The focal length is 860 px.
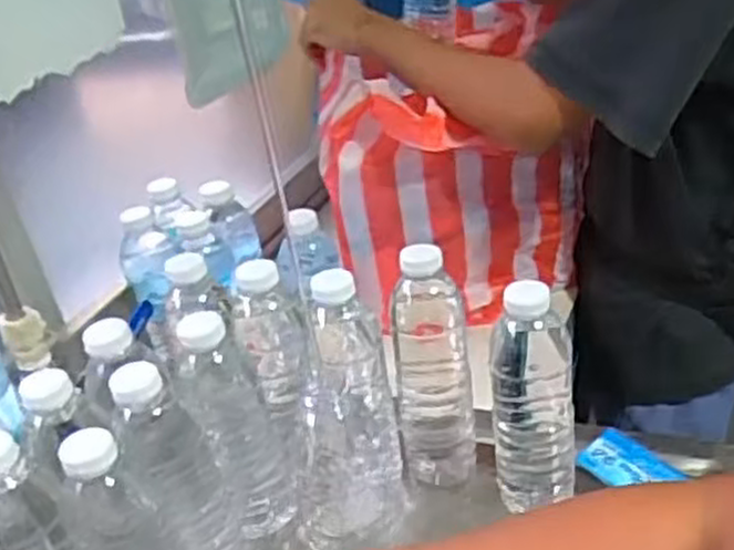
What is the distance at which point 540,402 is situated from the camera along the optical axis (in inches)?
24.88

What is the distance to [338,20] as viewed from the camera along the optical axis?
939mm

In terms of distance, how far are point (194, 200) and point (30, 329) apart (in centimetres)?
30.3

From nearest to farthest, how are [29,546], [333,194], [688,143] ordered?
[29,546] < [688,143] < [333,194]

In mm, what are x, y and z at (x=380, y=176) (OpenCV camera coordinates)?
(15, -100, 911)

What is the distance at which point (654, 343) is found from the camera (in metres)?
0.94

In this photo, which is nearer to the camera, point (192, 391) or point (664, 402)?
point (192, 391)

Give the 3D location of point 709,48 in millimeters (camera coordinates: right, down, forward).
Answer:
(278, -182, 702)

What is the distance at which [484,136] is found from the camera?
846mm

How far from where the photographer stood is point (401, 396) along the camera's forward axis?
66.5 centimetres

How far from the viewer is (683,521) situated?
1.215 feet

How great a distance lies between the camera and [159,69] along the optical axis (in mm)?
969

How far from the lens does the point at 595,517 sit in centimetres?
38.6

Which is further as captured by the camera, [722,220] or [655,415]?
[655,415]

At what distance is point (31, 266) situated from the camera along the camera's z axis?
0.84 metres

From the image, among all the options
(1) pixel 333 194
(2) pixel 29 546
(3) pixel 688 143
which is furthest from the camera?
(1) pixel 333 194

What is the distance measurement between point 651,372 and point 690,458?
28.1 centimetres

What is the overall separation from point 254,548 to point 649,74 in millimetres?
506

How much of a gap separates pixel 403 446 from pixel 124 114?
506 millimetres

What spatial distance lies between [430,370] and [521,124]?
0.25 meters

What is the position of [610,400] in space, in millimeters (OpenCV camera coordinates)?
(287, 147, 985)

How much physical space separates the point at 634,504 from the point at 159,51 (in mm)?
755

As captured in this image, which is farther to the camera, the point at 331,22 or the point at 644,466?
the point at 331,22
